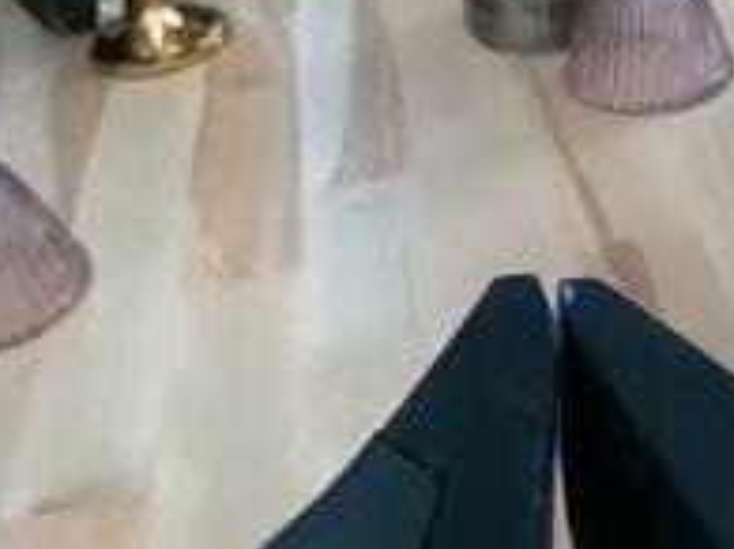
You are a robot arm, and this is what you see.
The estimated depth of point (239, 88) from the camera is fifty-four centimetres.
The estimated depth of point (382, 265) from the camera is forty-two centimetres.
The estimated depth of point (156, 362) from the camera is forty centimetres.
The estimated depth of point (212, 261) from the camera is forty-four centimetres.
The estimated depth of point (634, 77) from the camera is forty-seven centimetres.
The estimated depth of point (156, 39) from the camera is fifty-seven centimetres.
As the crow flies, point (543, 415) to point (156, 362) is thirty-three centimetres.
